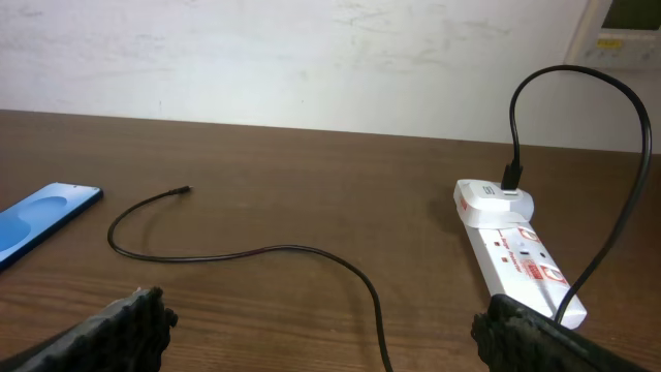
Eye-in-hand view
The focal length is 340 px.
Quick check: if the gripper pushes 130 mm straight ahead, do the fingertips go beyond the phone at pixel <35, 217>?
(A) Yes (B) No
-> B
In image terms, is the needed movement of the white adapter at pixel <520, 269> to the left or to the right to align it with the gripper?
(A) left (B) right
-> A
In the picture, do the jaws of the gripper sit to the left or to the right of the phone at pixel <35, 217>?
(A) right (B) left
-> A
Hey, if I nudge the gripper 100 mm forward, are the fingertips going to end up past the white adapter at pixel <520, 269>?
(A) Yes (B) No
-> B
